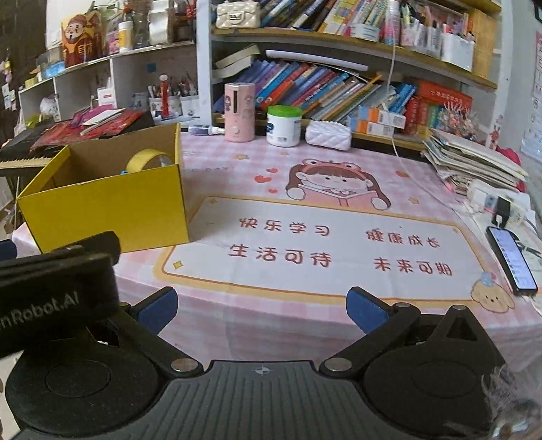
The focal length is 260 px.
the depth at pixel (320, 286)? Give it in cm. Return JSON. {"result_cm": 30.4}
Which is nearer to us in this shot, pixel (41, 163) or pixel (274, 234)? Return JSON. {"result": "pixel (274, 234)"}
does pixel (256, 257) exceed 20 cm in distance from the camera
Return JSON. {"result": true}
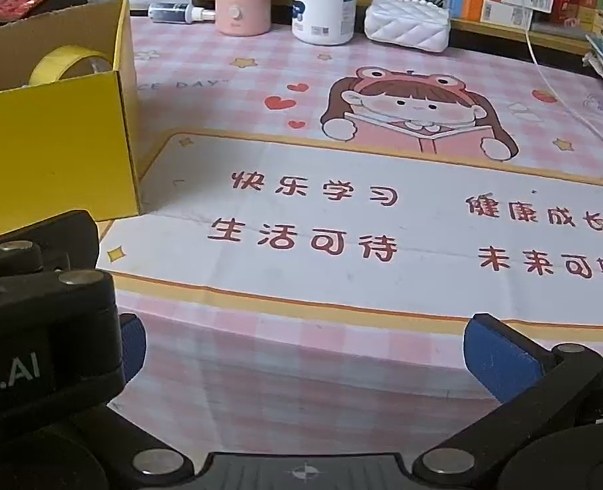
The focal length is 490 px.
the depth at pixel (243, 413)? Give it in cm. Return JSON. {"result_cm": 33.7}
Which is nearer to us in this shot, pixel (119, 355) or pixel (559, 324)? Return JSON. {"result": "pixel (119, 355)"}
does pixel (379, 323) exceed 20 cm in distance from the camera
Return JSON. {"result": true}
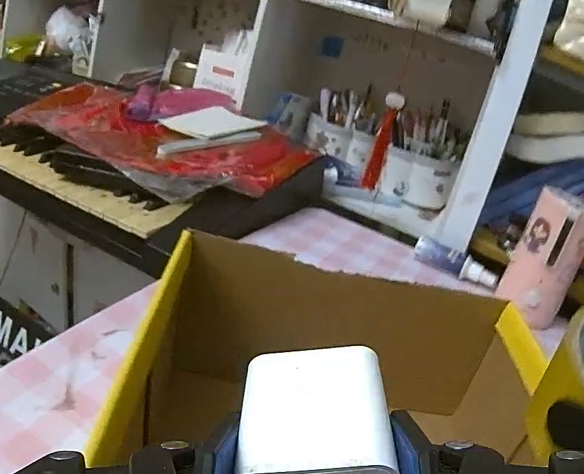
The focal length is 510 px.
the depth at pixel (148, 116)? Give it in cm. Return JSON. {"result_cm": 72.9}
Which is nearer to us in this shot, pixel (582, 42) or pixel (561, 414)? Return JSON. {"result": "pixel (561, 414)"}
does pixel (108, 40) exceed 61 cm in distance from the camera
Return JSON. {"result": true}
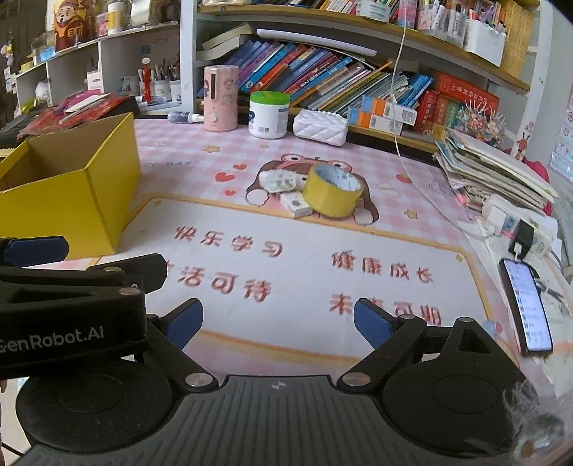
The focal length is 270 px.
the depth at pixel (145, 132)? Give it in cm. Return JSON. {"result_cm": 59.9}
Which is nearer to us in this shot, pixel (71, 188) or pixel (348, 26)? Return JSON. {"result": "pixel (71, 188)"}
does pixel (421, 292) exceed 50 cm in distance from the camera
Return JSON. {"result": false}
